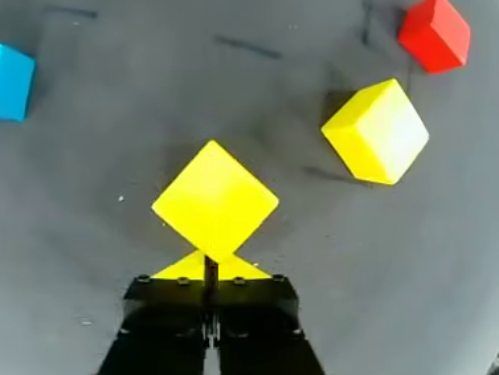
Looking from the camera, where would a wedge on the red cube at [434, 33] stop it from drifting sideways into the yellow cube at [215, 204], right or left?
left
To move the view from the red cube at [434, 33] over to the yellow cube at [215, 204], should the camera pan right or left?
left
